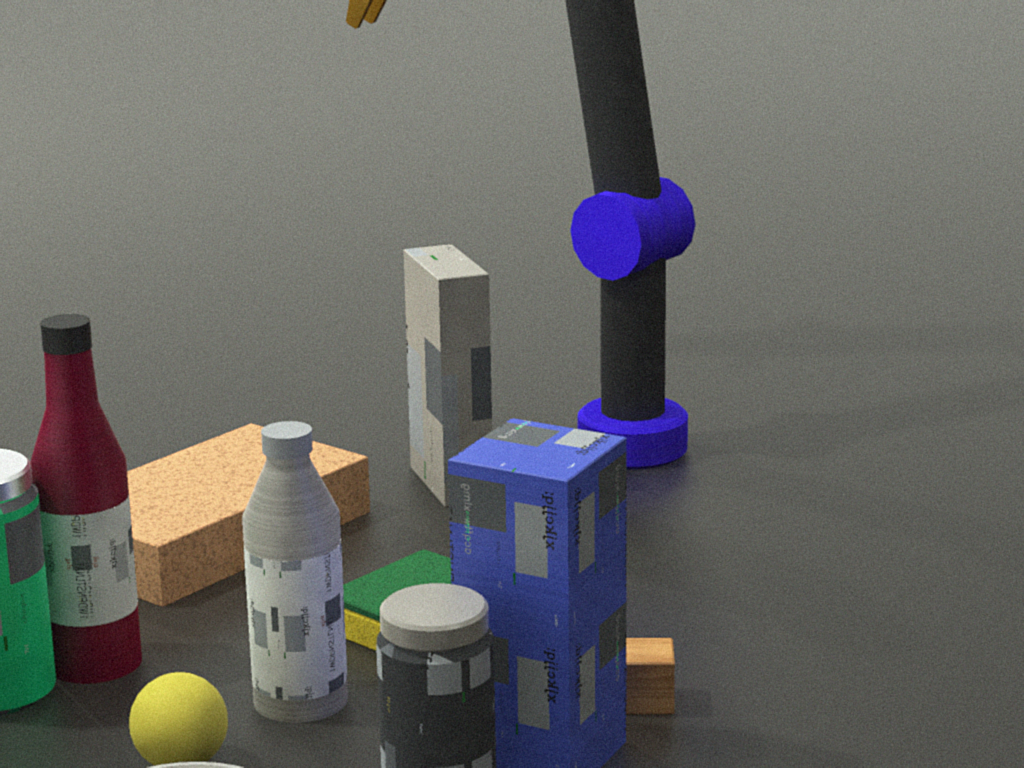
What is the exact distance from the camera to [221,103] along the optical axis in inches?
121.59

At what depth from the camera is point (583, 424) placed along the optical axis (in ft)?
5.600

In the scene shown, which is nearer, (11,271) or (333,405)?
(333,405)

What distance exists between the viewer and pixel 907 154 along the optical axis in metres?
2.714

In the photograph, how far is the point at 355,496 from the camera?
5.257 ft

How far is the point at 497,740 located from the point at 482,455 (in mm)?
168

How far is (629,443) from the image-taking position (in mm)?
1685

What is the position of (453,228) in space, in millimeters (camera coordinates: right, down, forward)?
(-66, -174, 2405)

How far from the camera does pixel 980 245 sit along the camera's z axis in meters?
2.303

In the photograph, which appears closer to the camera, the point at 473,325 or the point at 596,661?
the point at 596,661

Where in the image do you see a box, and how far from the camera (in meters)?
[548, 585], 1.176 meters

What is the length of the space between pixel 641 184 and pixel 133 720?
62.2cm

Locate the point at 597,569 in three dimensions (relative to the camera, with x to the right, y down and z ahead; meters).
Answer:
(0.048, 0.104, 1.201)

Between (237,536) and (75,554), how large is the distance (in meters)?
0.196

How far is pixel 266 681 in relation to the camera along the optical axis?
130.3 centimetres

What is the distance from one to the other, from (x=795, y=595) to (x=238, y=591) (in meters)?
0.384

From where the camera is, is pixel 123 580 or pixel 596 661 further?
pixel 123 580

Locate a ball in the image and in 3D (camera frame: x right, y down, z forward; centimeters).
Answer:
(178, 720), at (-19.0, 19.1, 122.1)

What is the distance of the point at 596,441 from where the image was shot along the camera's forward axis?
120.5 centimetres
